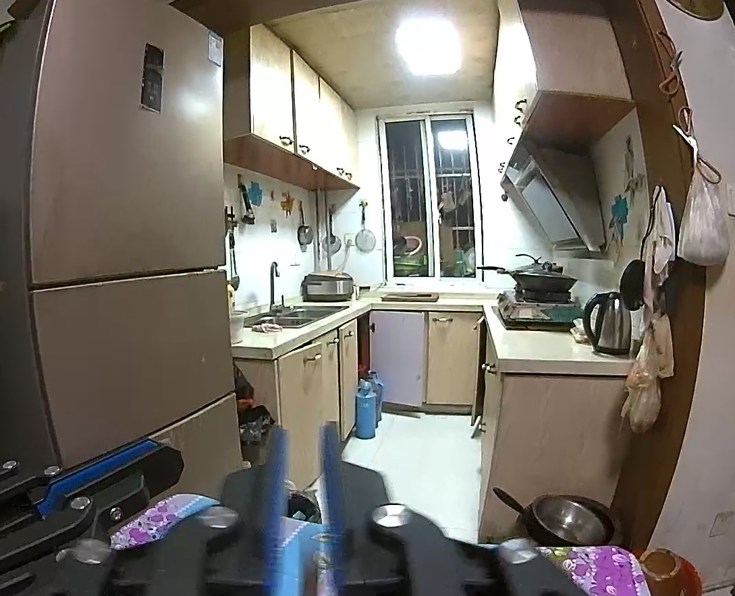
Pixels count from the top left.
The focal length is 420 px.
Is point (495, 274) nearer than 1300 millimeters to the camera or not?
Nope
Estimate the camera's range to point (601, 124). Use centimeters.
139.1 centimeters
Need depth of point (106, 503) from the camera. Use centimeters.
10.4 centimeters
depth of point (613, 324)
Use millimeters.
1296 millimeters
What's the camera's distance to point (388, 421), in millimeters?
2764 millimeters
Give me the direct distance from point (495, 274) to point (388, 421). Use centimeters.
136.2 centimeters
